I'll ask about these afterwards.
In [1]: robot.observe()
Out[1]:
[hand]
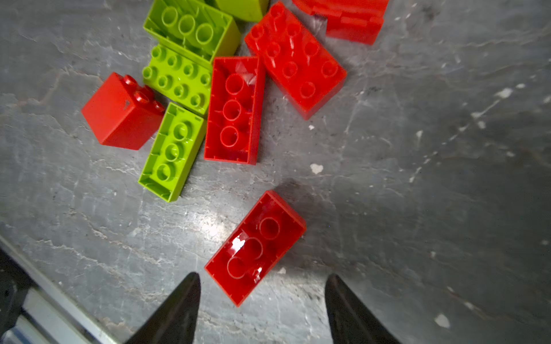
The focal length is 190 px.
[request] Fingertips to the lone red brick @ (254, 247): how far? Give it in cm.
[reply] 2.8
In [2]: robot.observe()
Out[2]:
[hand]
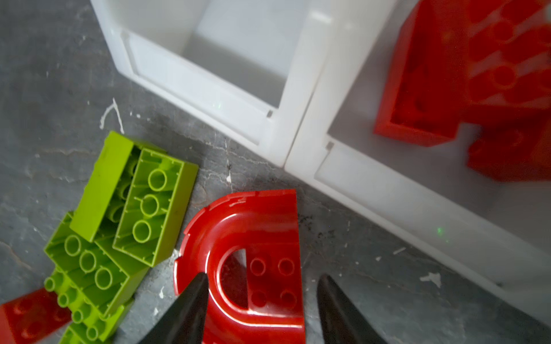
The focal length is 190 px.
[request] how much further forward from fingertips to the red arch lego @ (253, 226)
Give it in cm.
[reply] 2.7
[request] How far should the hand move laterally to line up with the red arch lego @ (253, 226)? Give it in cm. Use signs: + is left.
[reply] 0.5
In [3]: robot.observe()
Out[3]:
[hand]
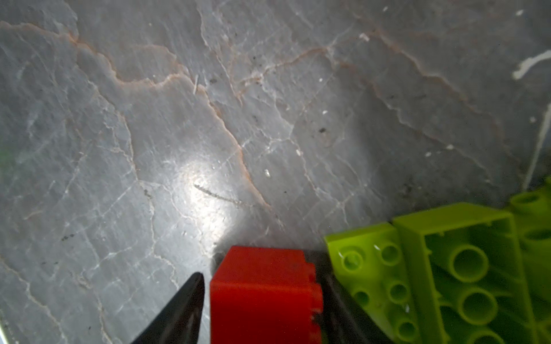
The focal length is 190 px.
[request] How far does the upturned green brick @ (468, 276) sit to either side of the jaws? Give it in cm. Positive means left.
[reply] -7.9
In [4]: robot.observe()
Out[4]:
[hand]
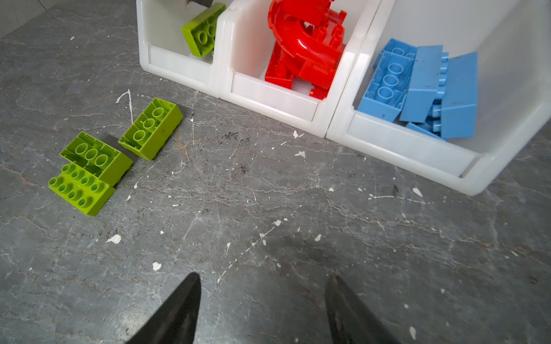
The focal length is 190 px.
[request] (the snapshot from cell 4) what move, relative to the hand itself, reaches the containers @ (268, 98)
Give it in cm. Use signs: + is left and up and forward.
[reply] -0.6, 6.2, 13.8
